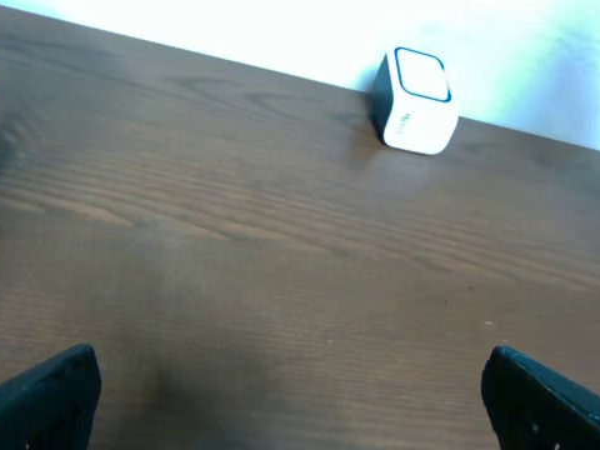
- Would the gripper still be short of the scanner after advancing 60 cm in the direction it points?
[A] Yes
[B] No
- B
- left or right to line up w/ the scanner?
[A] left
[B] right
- B
